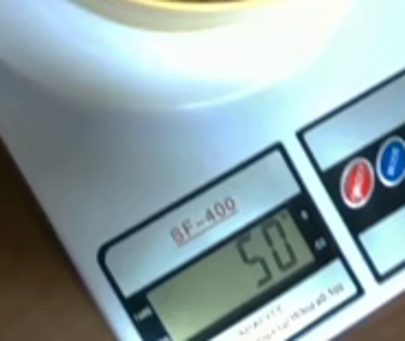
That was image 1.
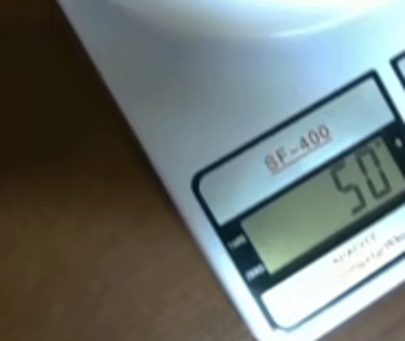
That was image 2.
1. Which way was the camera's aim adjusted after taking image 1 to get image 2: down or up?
down
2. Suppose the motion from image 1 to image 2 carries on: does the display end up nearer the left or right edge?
right
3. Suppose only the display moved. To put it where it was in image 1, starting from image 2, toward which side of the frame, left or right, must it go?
left
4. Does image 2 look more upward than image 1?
no
